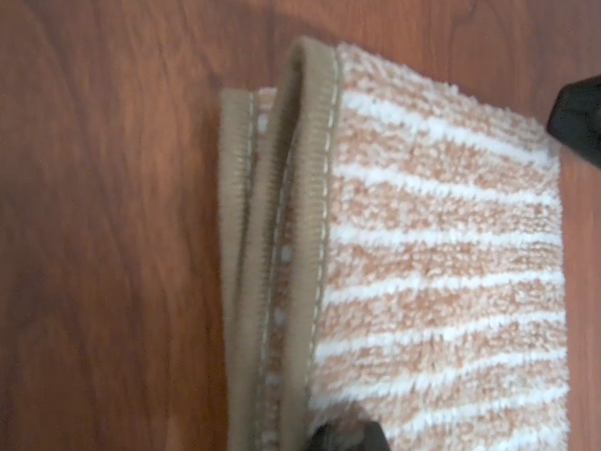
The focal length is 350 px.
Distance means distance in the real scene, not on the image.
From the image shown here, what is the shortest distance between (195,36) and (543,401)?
5.99 inches

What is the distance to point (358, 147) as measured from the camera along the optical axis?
0.08 m

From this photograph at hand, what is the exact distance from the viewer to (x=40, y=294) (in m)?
0.08

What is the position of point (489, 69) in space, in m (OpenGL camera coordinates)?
(0.075, 0.058, -0.131)

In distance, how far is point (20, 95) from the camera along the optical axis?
0.254 feet

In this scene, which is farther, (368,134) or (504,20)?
(504,20)

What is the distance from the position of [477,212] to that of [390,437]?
0.214ft

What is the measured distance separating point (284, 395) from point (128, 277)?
4.2 cm

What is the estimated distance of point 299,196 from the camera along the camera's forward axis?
0.08 meters

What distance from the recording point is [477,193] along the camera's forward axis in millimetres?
103

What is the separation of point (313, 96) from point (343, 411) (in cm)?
6.9

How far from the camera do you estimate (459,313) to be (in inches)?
3.93

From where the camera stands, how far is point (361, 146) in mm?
83

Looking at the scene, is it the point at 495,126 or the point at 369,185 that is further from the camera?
the point at 495,126

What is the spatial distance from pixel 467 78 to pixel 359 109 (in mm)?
71

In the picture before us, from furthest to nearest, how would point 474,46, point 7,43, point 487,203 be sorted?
point 474,46, point 487,203, point 7,43

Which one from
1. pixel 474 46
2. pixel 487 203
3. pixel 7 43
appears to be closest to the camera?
pixel 7 43

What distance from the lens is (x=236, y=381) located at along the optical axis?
8.1 cm

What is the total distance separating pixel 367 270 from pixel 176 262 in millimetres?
45

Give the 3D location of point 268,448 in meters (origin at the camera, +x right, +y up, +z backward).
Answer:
(-0.007, -0.047, -0.081)

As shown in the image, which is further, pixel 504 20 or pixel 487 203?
pixel 504 20

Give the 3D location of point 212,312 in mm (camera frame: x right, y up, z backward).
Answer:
(-21, -20, -91)

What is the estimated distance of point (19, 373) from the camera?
0.08 metres
